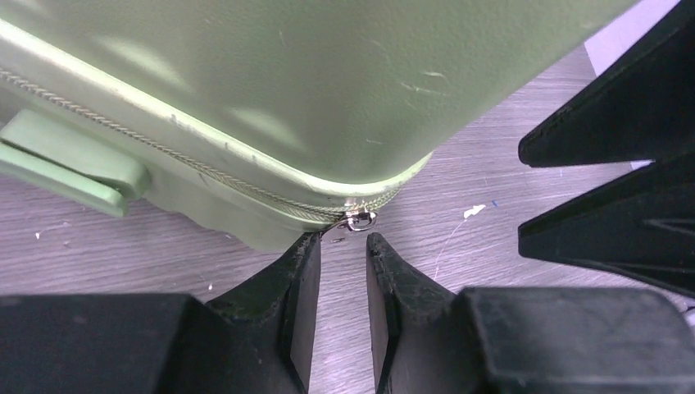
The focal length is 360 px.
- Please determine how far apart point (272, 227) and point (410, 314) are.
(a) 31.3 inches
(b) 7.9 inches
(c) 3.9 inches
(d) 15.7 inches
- c
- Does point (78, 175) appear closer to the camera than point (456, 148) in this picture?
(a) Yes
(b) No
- a
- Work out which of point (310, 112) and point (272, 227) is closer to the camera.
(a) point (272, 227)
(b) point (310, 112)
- b
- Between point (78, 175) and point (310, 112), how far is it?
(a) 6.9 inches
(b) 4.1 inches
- b
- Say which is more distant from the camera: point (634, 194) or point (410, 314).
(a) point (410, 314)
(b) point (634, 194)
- b
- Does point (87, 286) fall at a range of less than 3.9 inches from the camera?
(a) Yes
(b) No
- b
